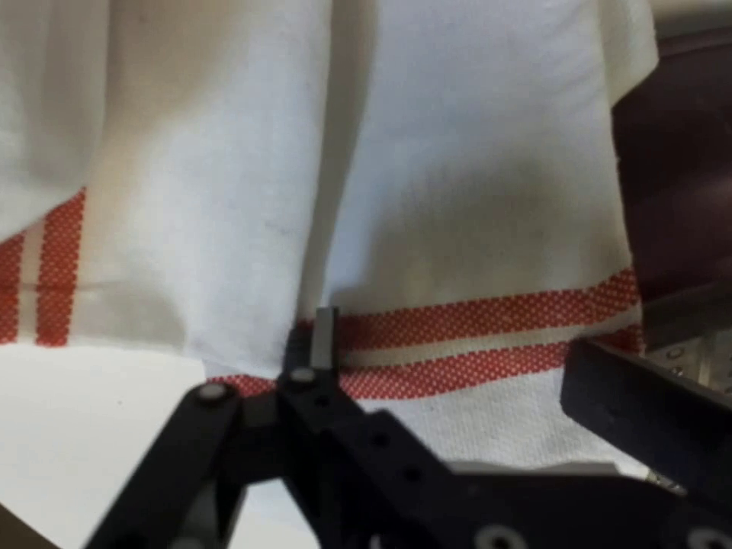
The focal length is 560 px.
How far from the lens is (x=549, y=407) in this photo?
16.2 cm

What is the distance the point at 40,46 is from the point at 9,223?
0.043 m

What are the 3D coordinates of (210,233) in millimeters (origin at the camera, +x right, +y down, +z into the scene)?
(-45, -12, 160)

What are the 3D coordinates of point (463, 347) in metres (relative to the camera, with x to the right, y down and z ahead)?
(0.027, 0.020, 0.156)

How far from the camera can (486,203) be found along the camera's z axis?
14.6 centimetres

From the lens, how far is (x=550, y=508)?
9.0cm

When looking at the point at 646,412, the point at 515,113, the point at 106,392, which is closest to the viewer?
the point at 646,412

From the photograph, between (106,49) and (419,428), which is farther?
(419,428)

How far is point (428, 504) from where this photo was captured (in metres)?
0.080

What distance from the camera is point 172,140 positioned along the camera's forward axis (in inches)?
6.05

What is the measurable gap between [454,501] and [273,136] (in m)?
0.104

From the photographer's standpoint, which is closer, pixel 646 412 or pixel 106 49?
pixel 646 412

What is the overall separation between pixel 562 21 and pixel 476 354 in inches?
3.41

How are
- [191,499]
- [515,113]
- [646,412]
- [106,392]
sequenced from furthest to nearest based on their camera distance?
[106,392] → [515,113] → [646,412] → [191,499]

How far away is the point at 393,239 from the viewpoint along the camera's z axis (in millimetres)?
152

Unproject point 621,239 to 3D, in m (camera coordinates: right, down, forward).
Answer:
(0.067, -0.009, 0.150)

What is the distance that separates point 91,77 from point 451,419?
13.5cm

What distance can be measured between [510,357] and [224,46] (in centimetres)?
11.3

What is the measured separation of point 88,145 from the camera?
0.479 feet

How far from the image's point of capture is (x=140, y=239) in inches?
6.46

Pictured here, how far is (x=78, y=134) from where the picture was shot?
141mm

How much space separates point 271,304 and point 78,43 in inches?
3.27

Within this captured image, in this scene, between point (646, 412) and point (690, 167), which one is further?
point (690, 167)
